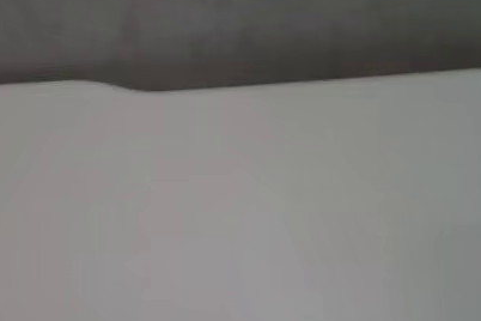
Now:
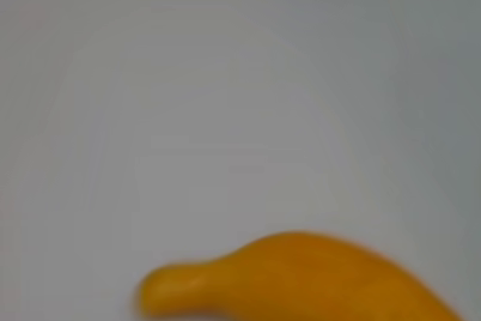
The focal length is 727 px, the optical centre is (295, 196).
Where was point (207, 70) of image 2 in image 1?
[226, 247]
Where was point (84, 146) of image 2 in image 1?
out of view
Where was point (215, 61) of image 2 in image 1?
[234, 238]
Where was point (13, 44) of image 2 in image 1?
[59, 216]
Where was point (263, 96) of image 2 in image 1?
[274, 275]
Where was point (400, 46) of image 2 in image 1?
[396, 228]
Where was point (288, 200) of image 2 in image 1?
out of view
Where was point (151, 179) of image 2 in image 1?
out of view
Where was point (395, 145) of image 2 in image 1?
out of view
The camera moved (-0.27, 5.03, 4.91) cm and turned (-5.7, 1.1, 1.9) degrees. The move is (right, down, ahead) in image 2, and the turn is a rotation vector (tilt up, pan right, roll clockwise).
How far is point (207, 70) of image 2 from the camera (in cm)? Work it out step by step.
In image 1: (226, 247)
Lens distortion: small
With the camera's turn undone = (226, 247) rotated by (5.7, -1.1, -1.9) degrees = (213, 177)
Parallax in y = 177 - 70 = 107 px
Pixels from centre = 177 - 196 = -19 px
Depth = (focal length · move down - pixels from centre · move ahead) / parallax = (727 · 5.03 - (-19) · 4.91) / 107 = (3656.81 - (-93.29)) / 107 = 3750.1 / 107 = 35.0 cm
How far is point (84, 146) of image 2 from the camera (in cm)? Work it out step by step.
In image 1: out of view, so can't triangulate
Depth by eye ≈ 31.1 cm
